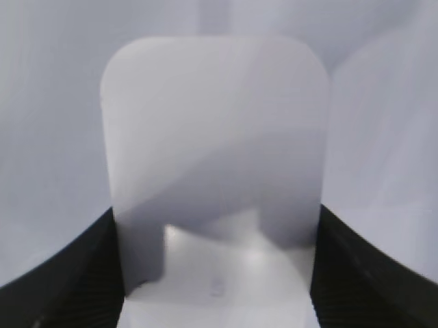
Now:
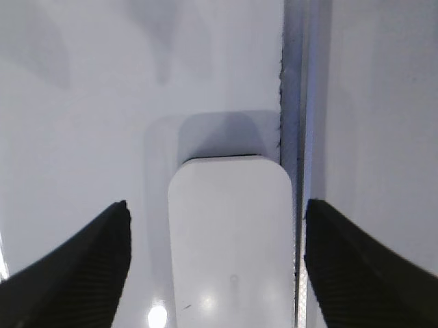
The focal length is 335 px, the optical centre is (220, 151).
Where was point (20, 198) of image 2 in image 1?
[331, 90]
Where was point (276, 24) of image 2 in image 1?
out of view
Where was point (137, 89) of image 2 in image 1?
out of view
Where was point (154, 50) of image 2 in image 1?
out of view
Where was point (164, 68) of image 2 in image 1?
out of view
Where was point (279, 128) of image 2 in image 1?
out of view
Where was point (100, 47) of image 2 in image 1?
out of view
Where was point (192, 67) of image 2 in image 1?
out of view
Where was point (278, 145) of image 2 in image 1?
out of view
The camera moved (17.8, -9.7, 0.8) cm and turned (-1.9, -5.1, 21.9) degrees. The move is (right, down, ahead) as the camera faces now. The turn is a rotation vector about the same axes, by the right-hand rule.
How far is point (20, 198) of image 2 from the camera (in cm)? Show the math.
Match in image 1: (331, 90)
Lens distortion: small
With the camera's turn undone = (331, 90) rotated by (1.9, 5.1, -21.9) degrees = (331, 32)
Shift in x = 331 - 20 = 311 px
Pixels from centre = 331 - 220 = 111 px
Depth = (focal length * move right - pixels from centre * move ahead) / shift = (335 * 17.8 - 111 * 0.8) / 311 = (5963 - 88.8) / 311 = 5874.2 / 311 = 18.9 cm
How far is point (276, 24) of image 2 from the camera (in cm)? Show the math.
Match in image 1: out of view, so can't triangulate
Depth: about 17.5 cm
